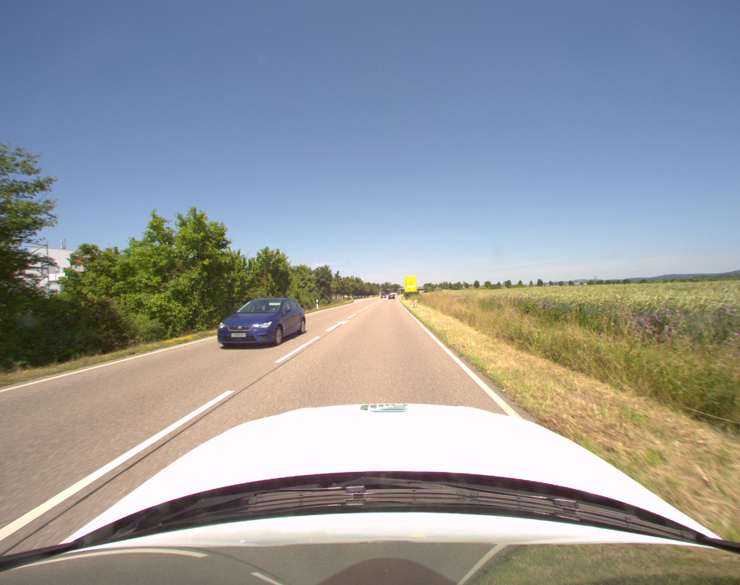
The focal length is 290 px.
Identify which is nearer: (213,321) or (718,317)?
(718,317)

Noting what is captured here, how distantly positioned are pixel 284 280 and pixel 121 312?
15.3m

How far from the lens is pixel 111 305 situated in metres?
10.6

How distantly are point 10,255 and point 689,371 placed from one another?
44.1ft

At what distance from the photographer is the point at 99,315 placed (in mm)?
9812

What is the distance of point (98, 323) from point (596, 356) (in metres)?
13.8

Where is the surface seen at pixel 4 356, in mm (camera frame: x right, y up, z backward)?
(-8570, -1494, -7193)

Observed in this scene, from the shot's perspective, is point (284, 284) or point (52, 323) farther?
point (284, 284)

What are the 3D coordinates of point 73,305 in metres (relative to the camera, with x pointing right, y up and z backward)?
(-9.06, -0.40, -9.32)

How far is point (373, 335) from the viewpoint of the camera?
10.8 metres

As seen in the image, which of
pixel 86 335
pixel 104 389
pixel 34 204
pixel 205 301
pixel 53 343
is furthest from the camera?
pixel 205 301

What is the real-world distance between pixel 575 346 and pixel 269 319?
8.54 metres

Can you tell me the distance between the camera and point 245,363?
6.63 metres

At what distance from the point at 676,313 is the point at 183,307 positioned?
16.1 m

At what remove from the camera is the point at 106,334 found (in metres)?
9.73

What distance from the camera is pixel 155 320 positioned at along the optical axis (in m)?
11.9

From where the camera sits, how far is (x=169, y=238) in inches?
569

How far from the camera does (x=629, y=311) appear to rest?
7860 millimetres

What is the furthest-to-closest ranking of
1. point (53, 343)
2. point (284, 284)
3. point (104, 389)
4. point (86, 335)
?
point (284, 284), point (86, 335), point (53, 343), point (104, 389)

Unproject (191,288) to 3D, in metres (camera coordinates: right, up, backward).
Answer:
(-8.29, 0.19, -13.93)

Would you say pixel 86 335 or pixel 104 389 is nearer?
pixel 104 389

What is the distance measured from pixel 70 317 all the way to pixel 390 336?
9.66 metres

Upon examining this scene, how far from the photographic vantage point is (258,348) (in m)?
8.62
